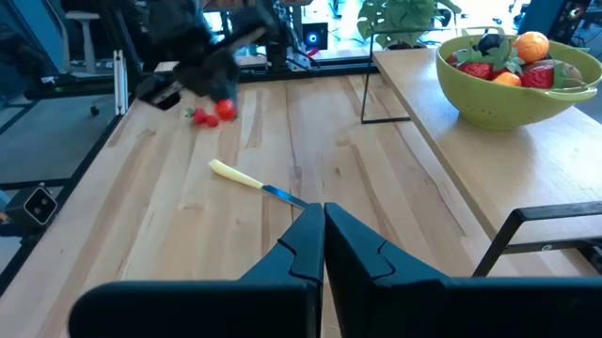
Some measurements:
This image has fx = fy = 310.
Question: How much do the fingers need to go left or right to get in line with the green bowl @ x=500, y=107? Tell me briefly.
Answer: Estimate: 18.0 cm right.

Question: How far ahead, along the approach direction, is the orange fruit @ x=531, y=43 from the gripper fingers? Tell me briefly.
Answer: I'd say 21.8 cm.

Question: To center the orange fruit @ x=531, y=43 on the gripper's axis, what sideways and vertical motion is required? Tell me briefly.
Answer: Move the gripper 21.2 cm right and 6.6 cm up.

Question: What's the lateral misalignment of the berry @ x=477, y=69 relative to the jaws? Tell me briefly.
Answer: 16.4 cm right, roughly.

